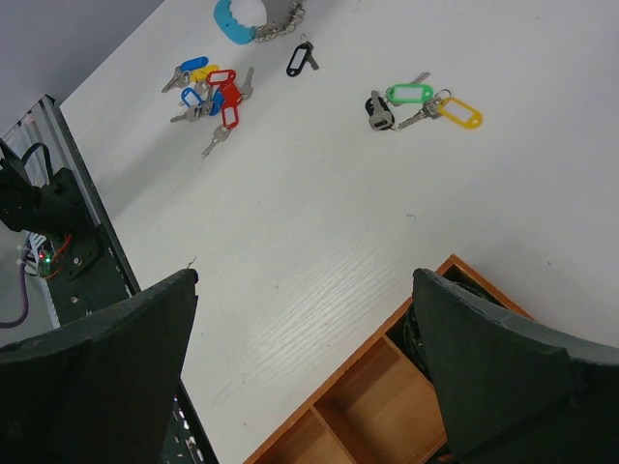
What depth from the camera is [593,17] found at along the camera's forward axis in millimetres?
369

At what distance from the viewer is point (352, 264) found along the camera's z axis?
38.6cm

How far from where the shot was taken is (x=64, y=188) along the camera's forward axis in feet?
1.917

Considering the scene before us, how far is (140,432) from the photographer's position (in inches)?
3.90

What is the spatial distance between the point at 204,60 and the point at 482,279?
497 millimetres

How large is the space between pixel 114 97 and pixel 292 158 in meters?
0.379

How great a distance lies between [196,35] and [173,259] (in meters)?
0.366

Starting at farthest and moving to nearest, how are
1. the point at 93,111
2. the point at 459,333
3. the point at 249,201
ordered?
the point at 93,111 > the point at 249,201 > the point at 459,333

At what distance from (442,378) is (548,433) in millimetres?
49

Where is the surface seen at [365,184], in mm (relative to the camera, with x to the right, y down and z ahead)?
(60, -53, 407)

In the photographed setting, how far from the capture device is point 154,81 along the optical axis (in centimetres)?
59.9

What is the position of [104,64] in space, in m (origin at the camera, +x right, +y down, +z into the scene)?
(-0.366, -0.302, 0.668)

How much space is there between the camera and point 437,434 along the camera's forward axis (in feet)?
1.007

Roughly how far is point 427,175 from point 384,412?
0.752 ft

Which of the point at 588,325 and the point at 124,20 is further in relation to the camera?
the point at 124,20

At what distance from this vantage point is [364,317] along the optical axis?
36.5 cm

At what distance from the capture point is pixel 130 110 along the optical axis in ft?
1.966

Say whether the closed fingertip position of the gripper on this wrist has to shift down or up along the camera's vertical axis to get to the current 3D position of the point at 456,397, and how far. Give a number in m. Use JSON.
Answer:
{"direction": "down", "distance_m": 0.030}

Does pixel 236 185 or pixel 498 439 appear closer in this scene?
pixel 498 439

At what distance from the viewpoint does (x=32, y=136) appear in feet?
2.238

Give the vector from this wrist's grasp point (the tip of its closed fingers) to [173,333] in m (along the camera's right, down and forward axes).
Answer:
(-0.042, 0.016, -0.027)

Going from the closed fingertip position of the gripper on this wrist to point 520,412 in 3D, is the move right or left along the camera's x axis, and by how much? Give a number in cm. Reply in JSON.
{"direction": "right", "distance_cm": 4.4}

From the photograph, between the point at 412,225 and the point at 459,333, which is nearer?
the point at 459,333

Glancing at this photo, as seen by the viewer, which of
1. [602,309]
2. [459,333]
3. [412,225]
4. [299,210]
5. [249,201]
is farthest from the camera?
[249,201]

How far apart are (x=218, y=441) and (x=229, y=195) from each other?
0.274 meters

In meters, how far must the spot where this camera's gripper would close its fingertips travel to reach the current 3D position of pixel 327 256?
0.250

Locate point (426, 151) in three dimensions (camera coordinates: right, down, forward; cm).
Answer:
(12.2, -8.5, 39.2)
